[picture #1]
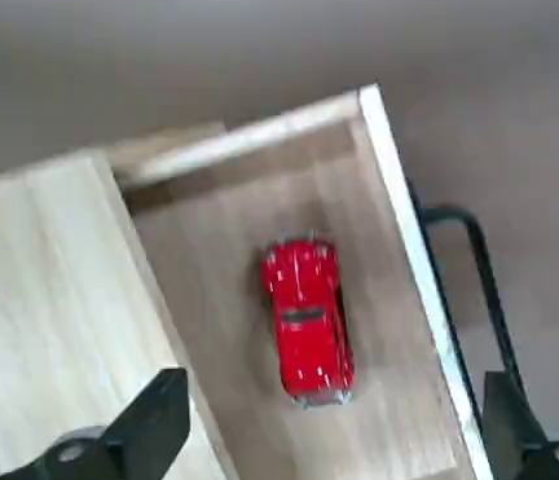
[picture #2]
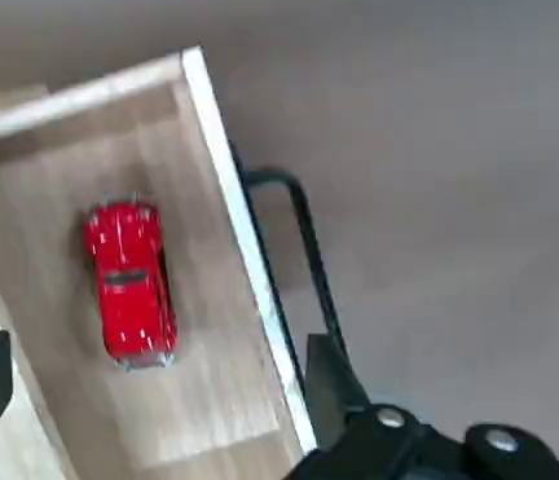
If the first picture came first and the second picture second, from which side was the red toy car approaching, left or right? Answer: right
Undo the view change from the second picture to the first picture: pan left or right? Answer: right
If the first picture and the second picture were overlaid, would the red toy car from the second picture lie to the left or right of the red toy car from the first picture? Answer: left
